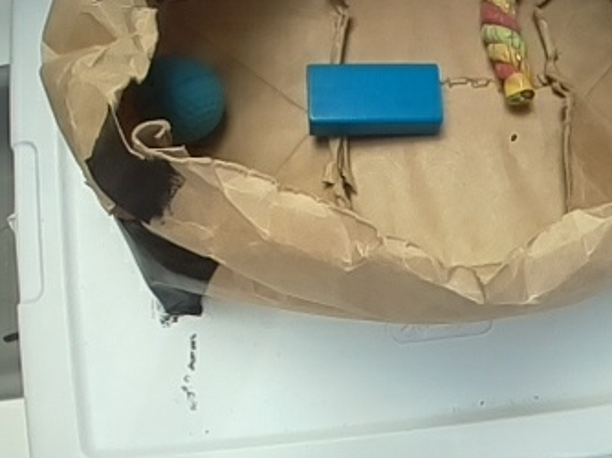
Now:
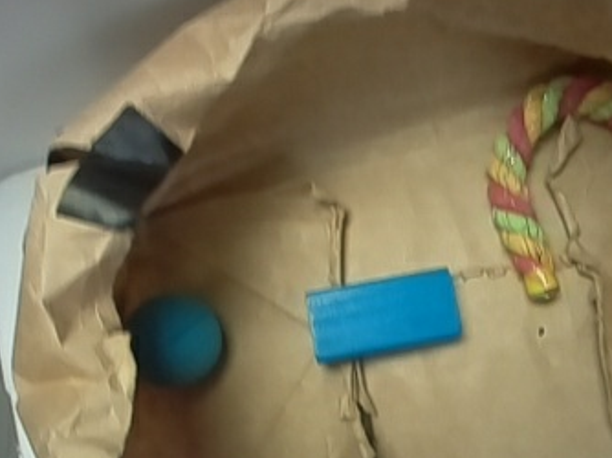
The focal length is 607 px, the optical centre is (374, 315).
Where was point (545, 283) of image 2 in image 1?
[522, 86]
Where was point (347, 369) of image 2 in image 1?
[335, 144]
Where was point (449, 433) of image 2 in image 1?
[420, 217]
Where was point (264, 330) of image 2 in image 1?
[263, 110]
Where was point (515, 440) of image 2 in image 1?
[479, 230]
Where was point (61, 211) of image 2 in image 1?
out of view
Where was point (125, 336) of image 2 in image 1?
[151, 11]
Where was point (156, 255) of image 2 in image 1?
[172, 36]
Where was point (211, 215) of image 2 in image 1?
[228, 6]
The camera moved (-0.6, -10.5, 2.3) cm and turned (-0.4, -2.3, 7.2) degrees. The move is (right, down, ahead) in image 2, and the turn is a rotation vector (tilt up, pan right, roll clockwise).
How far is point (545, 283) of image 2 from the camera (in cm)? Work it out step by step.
Match in image 1: (522, 86)
Lens distortion: small
With the camera's turn undone = (522, 86) rotated by (0.4, 2.3, -7.2) degrees = (518, 60)
Disparity in y = 60 − 283 = -223 px
Pixels from centre = 60 − 315 = -255 px
Depth = (focal length × move down − pixels from centre × move ahead) ÷ disparity = (607 × (-10.5) − (-255) × 2.3) ÷ (-223) = (-6373.5 − (-586.5)) ÷ (-223) = -5787 ÷ (-223) = 26.0 cm
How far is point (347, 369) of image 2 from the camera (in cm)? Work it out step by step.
Match in image 1: (335, 144)
Lens distortion: small
With the camera's turn undone = (335, 144) rotated by (0.4, 2.3, -7.2) degrees = (338, 145)
Disparity in y = 145 − 369 = -224 px
Pixels from centre = 145 − 315 = -170 px
Depth = (focal length × move down − pixels from centre × move ahead) ÷ disparity = (607 × (-10.5) − (-170) × 2.3) ÷ (-224) = (-6373.5 − (-391)) ÷ (-224) = -5982.5 ÷ (-224) = 26.7 cm
